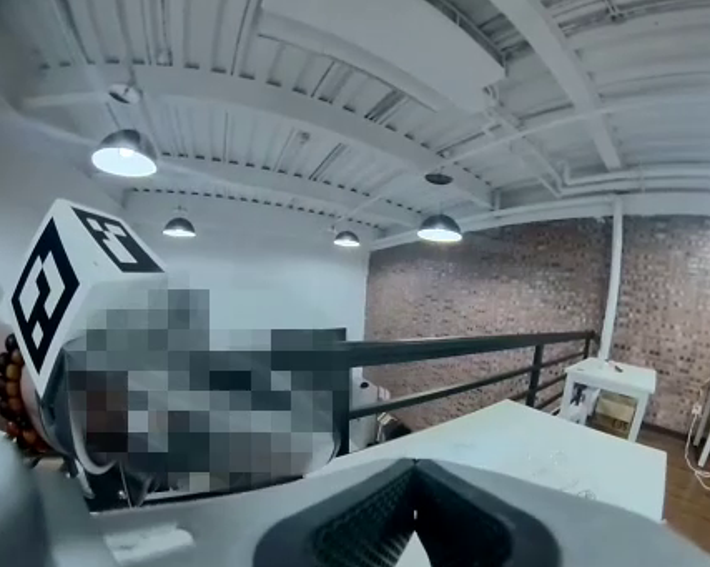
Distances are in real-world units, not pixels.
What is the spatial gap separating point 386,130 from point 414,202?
2.106m

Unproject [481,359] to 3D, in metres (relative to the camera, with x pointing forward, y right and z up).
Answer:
(3.214, 1.817, -1.086)

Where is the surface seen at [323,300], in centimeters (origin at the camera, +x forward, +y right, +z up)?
(562.2, -69.4, -35.5)

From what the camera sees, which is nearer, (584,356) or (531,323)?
(584,356)

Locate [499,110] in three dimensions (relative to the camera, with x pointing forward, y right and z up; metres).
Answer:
(1.751, 1.103, 1.522)

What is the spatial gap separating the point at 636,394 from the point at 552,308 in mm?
1901

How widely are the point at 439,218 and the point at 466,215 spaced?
178.5cm

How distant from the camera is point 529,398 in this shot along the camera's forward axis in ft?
4.123

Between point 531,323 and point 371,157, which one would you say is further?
point 371,157

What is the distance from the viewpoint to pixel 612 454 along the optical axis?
32.3 centimetres

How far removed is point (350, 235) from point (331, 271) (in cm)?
132.9

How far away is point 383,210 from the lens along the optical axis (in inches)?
177.94

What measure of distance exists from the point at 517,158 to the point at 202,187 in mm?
4625

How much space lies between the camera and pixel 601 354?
172.9 centimetres

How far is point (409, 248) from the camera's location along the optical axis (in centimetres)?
505.9

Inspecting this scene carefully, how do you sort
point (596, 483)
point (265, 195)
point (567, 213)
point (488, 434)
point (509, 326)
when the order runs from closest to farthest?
point (596, 483)
point (488, 434)
point (567, 213)
point (509, 326)
point (265, 195)

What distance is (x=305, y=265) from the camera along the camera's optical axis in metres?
5.466

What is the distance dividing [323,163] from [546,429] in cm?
365.4

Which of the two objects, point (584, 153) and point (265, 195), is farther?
point (265, 195)

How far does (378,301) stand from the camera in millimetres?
5769

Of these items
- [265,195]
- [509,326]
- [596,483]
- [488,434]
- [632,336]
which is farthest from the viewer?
[265,195]

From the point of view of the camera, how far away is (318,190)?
3927 millimetres

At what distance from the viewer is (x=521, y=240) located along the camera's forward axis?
2.962 m
